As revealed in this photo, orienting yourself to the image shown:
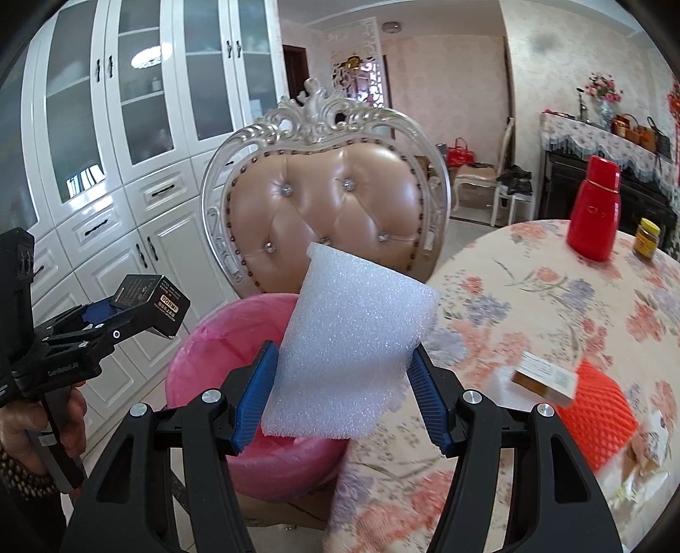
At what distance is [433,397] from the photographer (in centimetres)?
7.7

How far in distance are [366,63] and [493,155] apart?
2138 mm

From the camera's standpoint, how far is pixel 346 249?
1.766ft

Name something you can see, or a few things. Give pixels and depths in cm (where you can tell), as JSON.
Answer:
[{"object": "red flask", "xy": [595, 213]}, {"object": "orange net", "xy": [595, 413]}, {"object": "flowered cloth", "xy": [553, 306], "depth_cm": 31.6}, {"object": "bin", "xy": [200, 353], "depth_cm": 31.1}, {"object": "white foam sheet", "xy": [353, 353], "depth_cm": 10.1}, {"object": "small carton", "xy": [546, 379], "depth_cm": 16.3}]

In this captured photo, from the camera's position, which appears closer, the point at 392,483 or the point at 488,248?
the point at 392,483

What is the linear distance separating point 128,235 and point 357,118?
1.088 m

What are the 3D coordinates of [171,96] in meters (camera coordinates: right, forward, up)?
(-0.823, 0.824, 0.893)

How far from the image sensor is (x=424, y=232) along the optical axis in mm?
541

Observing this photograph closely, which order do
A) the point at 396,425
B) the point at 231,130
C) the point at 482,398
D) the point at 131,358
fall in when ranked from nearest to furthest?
the point at 482,398
the point at 396,425
the point at 131,358
the point at 231,130

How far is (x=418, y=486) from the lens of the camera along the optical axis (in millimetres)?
169

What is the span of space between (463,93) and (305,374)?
4115mm

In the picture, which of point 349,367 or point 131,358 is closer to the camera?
point 349,367

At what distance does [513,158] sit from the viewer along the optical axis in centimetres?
201.1

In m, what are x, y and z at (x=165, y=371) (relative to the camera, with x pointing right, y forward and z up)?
(-1.004, 1.183, -0.517)

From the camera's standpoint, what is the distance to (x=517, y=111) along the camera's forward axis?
1.665m

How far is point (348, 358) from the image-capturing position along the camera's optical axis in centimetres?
10.1

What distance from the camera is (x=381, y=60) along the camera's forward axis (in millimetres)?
2292

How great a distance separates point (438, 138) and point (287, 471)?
416.6cm
